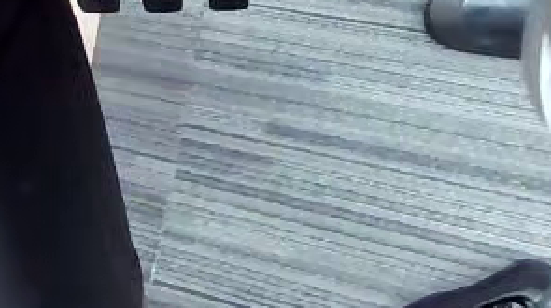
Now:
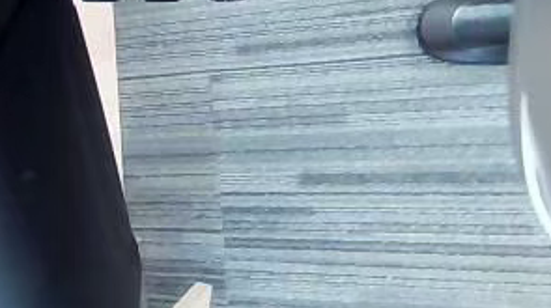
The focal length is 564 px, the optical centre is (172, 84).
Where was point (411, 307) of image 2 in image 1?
[340, 272]
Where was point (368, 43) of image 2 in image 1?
[372, 7]
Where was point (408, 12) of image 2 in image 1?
out of view
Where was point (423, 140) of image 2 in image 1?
[396, 117]
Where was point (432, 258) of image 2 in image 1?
[372, 231]
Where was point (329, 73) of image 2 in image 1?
[324, 29]
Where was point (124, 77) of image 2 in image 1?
out of view
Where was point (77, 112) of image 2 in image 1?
on the gripper
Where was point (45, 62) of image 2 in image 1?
on the gripper
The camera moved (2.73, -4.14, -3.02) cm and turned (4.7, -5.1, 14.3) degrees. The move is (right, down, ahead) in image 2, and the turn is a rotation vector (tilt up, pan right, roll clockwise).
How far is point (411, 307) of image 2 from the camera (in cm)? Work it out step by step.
Same point in image 1: (340, 272)
Lens distortion: small
Corrected for the turn = (340, 272) rotated by (-4.7, 5.1, -14.3) degrees = (452, 275)
Disparity in x = 452 − 411 = 41 px
Pixels from centre = 452 − 172 = 280 px
Depth = (focal length × move right − pixels from centre × move ahead) / disparity = (564 × 2.73 − 280 × (-3.02)) / 41 = (1539.72 − (-845.6)) / 41 = 2385.32 / 41 = 58.2 cm
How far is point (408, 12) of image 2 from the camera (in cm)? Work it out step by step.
Same point in image 1: out of view, so can't triangulate
Depth ≈ 57.5 cm
